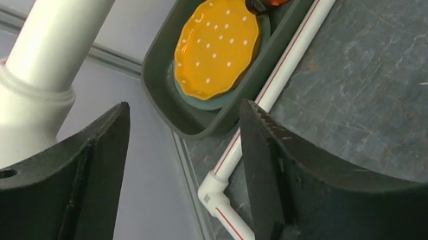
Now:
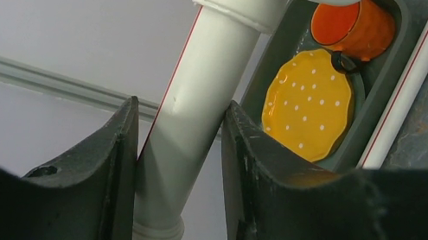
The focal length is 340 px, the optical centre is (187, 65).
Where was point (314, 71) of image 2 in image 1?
[228, 11]
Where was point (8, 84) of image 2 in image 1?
out of view
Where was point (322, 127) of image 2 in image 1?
[228, 64]
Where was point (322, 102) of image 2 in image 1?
[231, 41]
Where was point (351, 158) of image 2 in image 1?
[249, 91]
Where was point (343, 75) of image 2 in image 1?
[254, 16]
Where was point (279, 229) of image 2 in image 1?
on the gripper
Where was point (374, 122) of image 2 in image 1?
[274, 60]
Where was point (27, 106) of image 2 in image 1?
out of view
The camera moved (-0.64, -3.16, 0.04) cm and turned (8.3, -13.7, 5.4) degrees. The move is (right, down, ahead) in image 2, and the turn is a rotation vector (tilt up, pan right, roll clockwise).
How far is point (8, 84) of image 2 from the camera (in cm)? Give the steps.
Match in image 1: out of view, so can't triangulate
Depth by eye ≈ 58.7 cm
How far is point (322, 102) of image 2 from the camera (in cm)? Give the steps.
Match in image 1: (231, 41)
Lens distortion: small
Without the rotation = (231, 41) rotated by (-8.3, 13.7, -5.4) degrees = (318, 82)
Shift in y = 82 − 102 = -20 px
Pixels from centre = 82 − 65 = 17 px
Depth = (focal length × move down − pixels from centre × move ahead) ÷ shift = (340 × (-3.16) − 17 × 0.04) ÷ (-20) = (-1074.4 − 0.68) ÷ (-20) = -1075.08 ÷ (-20) = 53.8 cm
